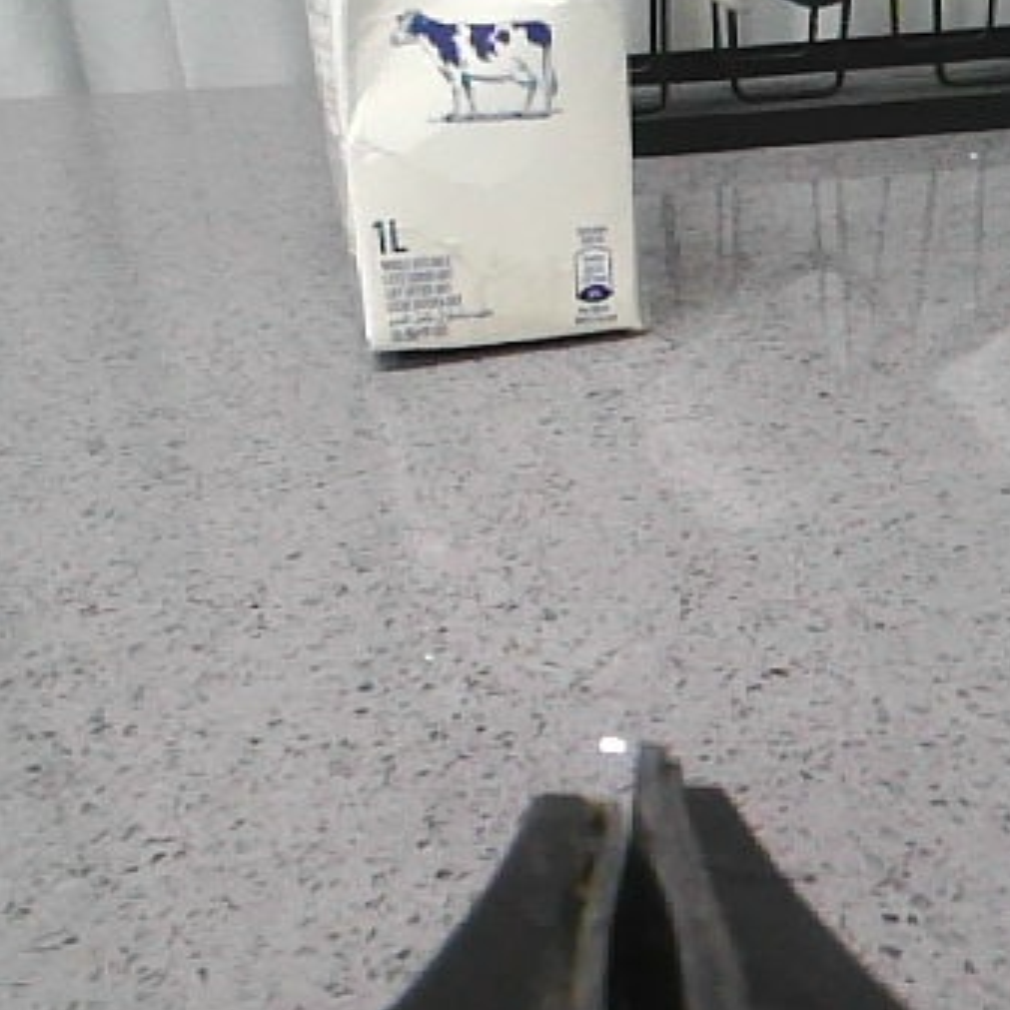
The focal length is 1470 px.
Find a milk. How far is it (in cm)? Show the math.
Location: (469, 16)
Opposite edges: (330, 126), (629, 101)
Apparent size = sqrt((629 - 330)**2 + (126 - 101)**2) = 300 px
Real size ~ 7.4 cm
Distance = focal length * real size / apparent size = 1470 * 7.4 / 300 = 36.3 cm
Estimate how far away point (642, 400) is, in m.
0.366
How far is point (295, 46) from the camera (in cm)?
73.2
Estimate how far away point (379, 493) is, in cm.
33.0
